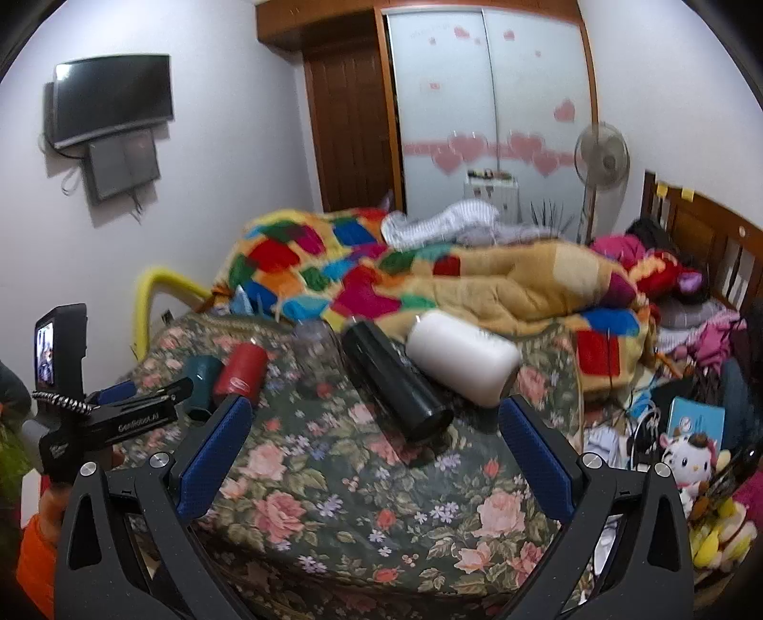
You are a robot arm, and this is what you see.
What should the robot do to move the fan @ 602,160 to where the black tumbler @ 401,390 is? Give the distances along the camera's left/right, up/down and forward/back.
left: 1259 mm, then down: 950 mm, then back: 783 mm

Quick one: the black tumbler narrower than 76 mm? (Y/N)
Y

